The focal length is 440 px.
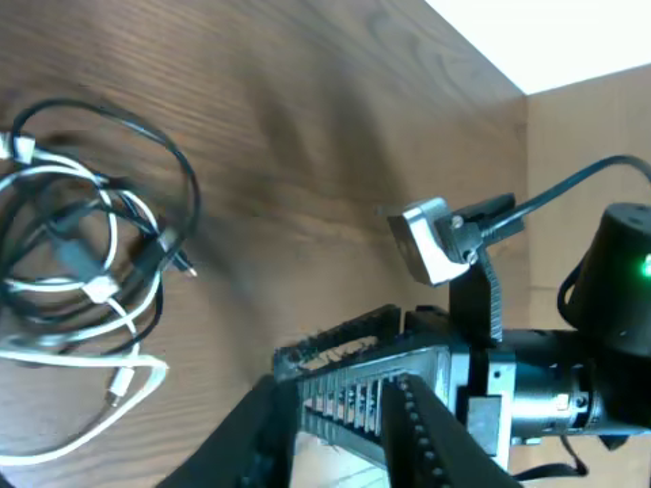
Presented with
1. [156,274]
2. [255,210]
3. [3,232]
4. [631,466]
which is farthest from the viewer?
[631,466]

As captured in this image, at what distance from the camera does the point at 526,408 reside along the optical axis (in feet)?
0.681

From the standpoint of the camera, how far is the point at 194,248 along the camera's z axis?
0.337m

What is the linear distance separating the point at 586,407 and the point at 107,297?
0.925 feet

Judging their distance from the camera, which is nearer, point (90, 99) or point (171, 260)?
point (90, 99)

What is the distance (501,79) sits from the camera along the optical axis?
0.817m

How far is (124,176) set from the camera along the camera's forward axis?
0.981ft

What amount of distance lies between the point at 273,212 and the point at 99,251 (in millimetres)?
151

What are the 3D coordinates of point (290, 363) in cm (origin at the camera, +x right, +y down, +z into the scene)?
(-1.9, 6.6, 24.2)

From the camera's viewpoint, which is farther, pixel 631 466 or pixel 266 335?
pixel 631 466

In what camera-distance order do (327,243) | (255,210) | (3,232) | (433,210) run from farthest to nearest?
(327,243) > (255,210) > (3,232) > (433,210)

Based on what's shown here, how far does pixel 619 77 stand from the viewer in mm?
784

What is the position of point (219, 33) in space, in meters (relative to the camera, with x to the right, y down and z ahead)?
(-0.086, -0.171, 0.359)

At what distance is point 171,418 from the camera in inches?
12.54

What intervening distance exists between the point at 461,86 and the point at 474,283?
565 mm

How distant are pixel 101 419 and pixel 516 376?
0.251 meters

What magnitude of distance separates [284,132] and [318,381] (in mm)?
275

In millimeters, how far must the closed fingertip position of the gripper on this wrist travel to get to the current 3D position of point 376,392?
106

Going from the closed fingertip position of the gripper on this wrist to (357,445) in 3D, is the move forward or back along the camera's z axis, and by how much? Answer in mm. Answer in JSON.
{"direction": "forward", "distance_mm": 96}

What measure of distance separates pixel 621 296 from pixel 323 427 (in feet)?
0.488

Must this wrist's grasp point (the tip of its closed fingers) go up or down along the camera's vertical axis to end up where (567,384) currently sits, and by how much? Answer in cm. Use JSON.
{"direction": "down", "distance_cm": 3.6}

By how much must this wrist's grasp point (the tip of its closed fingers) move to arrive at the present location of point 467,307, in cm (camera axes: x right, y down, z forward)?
(6.9, -0.2, 12.6)

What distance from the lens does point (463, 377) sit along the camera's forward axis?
18.8 cm

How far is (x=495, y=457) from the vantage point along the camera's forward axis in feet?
0.621

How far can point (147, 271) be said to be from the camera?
12.10 inches

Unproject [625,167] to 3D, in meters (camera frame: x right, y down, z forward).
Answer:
(0.545, -0.139, 0.773)

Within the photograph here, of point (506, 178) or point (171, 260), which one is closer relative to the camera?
point (171, 260)
